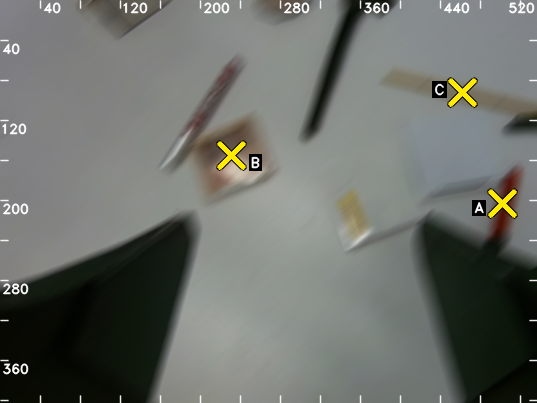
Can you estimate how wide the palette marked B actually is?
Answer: 6.9 centimetres
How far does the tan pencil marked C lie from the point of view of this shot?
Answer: 37.0 centimetres
